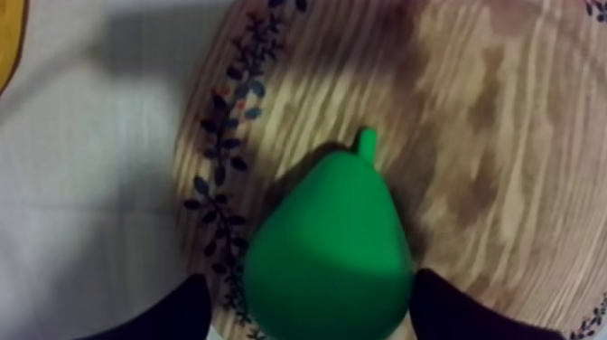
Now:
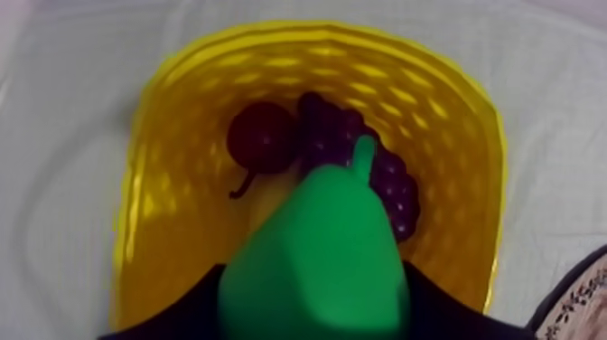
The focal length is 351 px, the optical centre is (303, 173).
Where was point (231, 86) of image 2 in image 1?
out of view
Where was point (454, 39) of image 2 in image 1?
out of view
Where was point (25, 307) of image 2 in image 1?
out of view
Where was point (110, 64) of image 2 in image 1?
out of view
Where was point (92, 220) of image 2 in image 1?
out of view
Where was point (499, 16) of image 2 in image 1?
out of view
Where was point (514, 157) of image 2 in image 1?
out of view
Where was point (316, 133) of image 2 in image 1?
out of view
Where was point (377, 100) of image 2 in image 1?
out of view
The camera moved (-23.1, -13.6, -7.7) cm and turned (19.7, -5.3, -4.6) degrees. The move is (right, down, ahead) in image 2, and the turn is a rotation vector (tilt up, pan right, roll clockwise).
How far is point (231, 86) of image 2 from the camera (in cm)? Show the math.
Same point in image 1: out of view, so can't triangulate
Depth by eye ≈ 22.7 cm
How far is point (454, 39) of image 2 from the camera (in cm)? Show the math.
Same point in image 1: out of view, so can't triangulate
Depth by eye ≈ 28.9 cm
